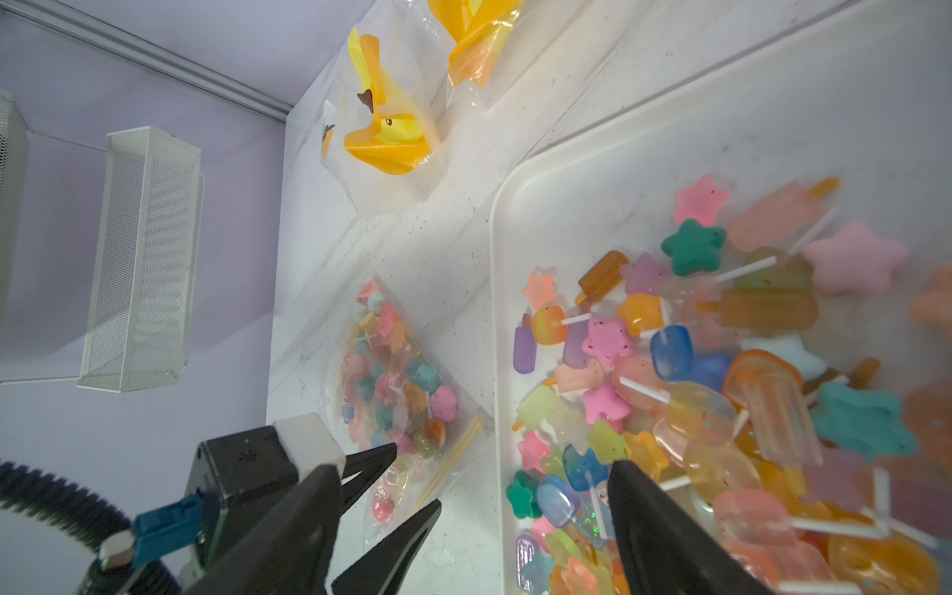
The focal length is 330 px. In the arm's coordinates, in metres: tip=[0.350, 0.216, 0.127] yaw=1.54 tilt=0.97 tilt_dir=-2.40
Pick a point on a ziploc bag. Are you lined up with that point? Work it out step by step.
Ziploc bag: at (401, 403)
Spot straight below the gripper: (608, 431)
Offset right in the image ≈ -0.179 m
Offset up in the image ≈ -0.008 m (measured in the arm's xy plane; from this camera angle, the point appears above the landing spot)
Image right, in the arm's axes = (cos(yaw), sin(yaw)) = (cos(1.54), sin(1.54)) = (0.031, 1.000)
Image up, in the arm's axes = (-sin(yaw), cos(yaw)) = (-1.000, 0.031)
Move = offset right * image right + offset up * image up = -0.179 * (0.031, 1.000) + (-0.008) * (-1.000, 0.031) = (0.002, -0.179) m
Target = tip + move = (0.350, 0.216) + (0.002, -0.179) = (0.352, 0.037) m
Distance to move = sqrt(0.002^2 + (-0.179)^2) = 0.179 m
Lined up (within 0.02 m)? 0.179 >= 0.02, so no
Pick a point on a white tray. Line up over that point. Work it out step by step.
White tray: at (838, 102)
Spot straight below the gripper: (608, 431)
Offset right in the image ≈ 0.088 m
Offset up in the image ≈ 0.121 m
Image right, in the arm's axes = (cos(yaw), sin(yaw)) = (cos(1.54), sin(1.54)) = (0.031, 1.000)
Image up, in the arm's axes = (-sin(yaw), cos(yaw)) = (-1.000, 0.031)
Move = offset right * image right + offset up * image up = 0.088 * (0.031, 1.000) + 0.121 * (-1.000, 0.031) = (-0.118, 0.092) m
Target = tip + move = (0.350, 0.216) + (-0.118, 0.092) = (0.232, 0.308) m
Distance to move = sqrt((-0.118)^2 + 0.092^2) = 0.150 m
Lined up already (within 0.02 m)? 0.150 >= 0.02, so no
